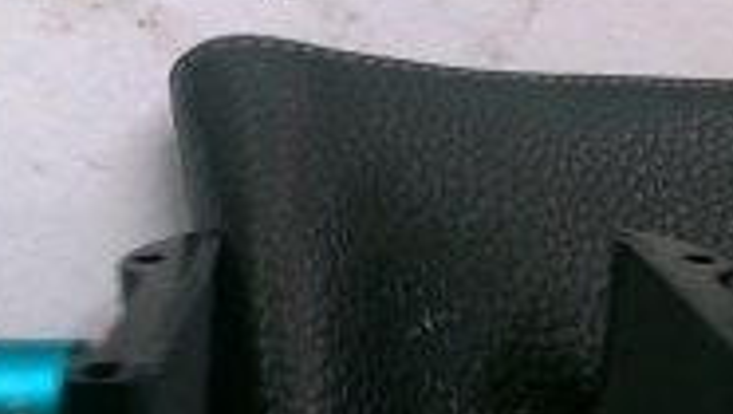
What depth would a depth sensor at the camera report for the spot at pixel (608, 132)? Roughly is fine.

about 13 cm

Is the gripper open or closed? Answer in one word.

Open

Say the depth of the spot at pixel (230, 143). Roughly is fine.

about 10 cm

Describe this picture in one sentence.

A dark, textured leather-like item with a stitched edge sits on a whitish surface, with two black gripper fingers at the bottom of the view.

Depth estimate for the wallet located at (530, 392), please. Roughly is fine.

about 10 cm

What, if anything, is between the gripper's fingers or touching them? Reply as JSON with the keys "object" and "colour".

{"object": "leather-like item", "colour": "black"}

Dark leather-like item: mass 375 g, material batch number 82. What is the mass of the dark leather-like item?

Its mass is 375 g.

Which object, the spot at pixel (340, 65) or the spot at pixel (100, 21), has more distance to the camera?

the spot at pixel (100, 21)

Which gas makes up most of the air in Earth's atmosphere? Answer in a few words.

Nitrogen gas

